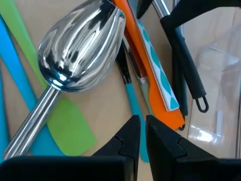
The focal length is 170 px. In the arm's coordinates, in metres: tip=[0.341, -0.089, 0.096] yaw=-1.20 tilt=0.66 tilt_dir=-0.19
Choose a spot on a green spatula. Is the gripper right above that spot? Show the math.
Green spatula: at (68, 122)
Spot straight below the gripper: (101, 124)
Offset right in the image: about -0.037 m
Offset up in the image: about 0.002 m
Image right, in the arm's axes = (cos(yaw), sin(yaw)) = (cos(-1.20), sin(-1.20)) = (0.362, -0.932)
Image up, in the arm's axes = (-sin(yaw), cos(yaw)) = (0.932, 0.362)
Move = offset right * image right + offset up * image up = -0.037 * (0.362, -0.932) + 0.002 * (0.932, 0.362) = (-0.012, 0.035) m
New position = tip + move = (0.341, -0.089) + (-0.012, 0.035) = (0.329, -0.054) m
Distance to move = sqrt((-0.012)^2 + 0.035^2) = 0.037 m
Lined up (within 0.02 m)? 0.037 >= 0.02, so no
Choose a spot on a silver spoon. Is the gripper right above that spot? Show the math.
Silver spoon: at (82, 48)
Spot straight below the gripper: (101, 124)
Offset right in the image: about -0.032 m
Offset up in the image: about 0.070 m
Image right, in the arm's axes = (cos(yaw), sin(yaw)) = (cos(-1.20), sin(-1.20)) = (0.362, -0.932)
Image up, in the arm's axes = (-sin(yaw), cos(yaw)) = (0.932, 0.362)
Move = offset right * image right + offset up * image up = -0.032 * (0.362, -0.932) + 0.070 * (0.932, 0.362) = (0.054, 0.055) m
New position = tip + move = (0.341, -0.089) + (0.054, 0.055) = (0.395, -0.034) m
Distance to move = sqrt(0.054^2 + 0.055^2) = 0.077 m
Lined up (within 0.02 m)? 0.077 >= 0.02, so no
